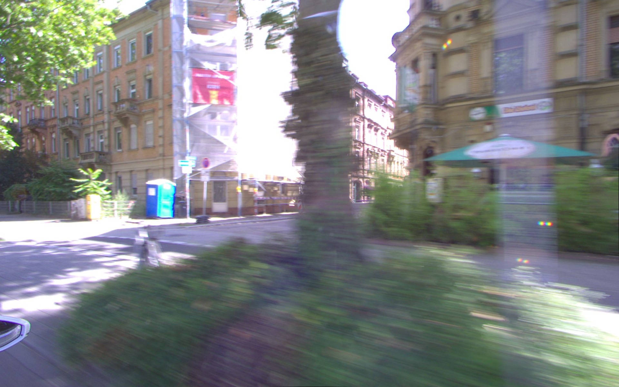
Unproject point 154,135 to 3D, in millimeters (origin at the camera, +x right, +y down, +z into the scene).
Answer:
(-12181, -4828, 24767)

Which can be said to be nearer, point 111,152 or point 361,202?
point 361,202

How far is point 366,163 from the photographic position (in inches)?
139

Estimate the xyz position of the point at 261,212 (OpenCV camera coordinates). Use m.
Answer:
(-3.72, 0.93, 24.30)

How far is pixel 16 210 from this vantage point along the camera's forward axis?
2534cm

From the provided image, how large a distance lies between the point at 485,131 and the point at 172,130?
20.2m

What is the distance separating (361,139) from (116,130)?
30324 millimetres

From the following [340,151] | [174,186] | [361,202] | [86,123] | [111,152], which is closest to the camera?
[340,151]

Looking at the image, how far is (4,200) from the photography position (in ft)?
81.9

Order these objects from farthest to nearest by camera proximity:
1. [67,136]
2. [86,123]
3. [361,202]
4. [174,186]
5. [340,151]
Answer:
[67,136] > [86,123] > [174,186] > [361,202] > [340,151]

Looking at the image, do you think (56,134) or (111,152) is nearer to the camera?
(111,152)

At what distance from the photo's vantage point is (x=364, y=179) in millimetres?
3877

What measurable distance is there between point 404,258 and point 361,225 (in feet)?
15.3

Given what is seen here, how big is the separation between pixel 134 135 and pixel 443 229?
86.1ft

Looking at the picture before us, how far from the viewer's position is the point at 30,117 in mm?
37803

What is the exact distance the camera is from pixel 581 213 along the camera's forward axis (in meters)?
6.84

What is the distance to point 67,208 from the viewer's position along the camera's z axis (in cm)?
2146

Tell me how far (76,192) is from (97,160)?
775cm

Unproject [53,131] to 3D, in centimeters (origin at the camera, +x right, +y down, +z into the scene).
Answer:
(-2786, -704, 3433)

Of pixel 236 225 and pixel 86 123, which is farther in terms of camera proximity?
pixel 86 123

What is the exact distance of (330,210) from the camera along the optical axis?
3.05 m

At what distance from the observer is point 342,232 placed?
3.03 metres

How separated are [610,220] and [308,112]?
284 inches
